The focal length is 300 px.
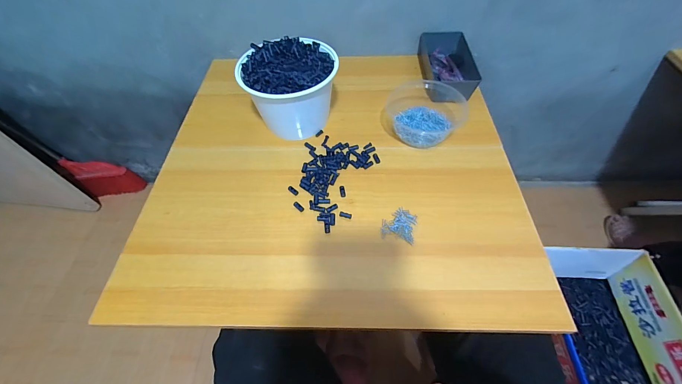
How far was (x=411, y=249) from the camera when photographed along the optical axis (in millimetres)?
418

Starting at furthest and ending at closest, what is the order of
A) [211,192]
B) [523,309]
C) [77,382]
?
[77,382]
[211,192]
[523,309]

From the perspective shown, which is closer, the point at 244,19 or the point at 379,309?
the point at 379,309

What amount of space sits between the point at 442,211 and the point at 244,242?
29.7 cm

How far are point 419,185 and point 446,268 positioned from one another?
135mm

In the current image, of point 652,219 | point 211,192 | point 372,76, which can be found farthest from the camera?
point 652,219

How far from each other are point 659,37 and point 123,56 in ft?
4.01

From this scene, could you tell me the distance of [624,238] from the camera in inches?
35.58

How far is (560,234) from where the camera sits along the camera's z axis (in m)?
1.15

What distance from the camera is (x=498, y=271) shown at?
39.6 cm

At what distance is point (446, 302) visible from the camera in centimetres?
38.0

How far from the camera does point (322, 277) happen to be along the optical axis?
40.2 centimetres

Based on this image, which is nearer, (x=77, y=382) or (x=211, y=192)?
(x=211, y=192)

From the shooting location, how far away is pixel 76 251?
0.98 m

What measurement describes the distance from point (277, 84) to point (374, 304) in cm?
35.2

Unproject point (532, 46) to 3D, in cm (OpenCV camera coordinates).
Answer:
(44.1, -33.3, 68.5)

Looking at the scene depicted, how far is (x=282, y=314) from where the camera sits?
0.37 meters

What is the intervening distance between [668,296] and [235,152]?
1.00 meters

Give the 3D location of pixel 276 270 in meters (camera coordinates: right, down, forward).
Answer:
(-0.088, 0.107, 0.409)

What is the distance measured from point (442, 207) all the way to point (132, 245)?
457 mm

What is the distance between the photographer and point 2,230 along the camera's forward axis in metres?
1.01

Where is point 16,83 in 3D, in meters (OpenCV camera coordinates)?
(-0.841, -0.281, 0.772)
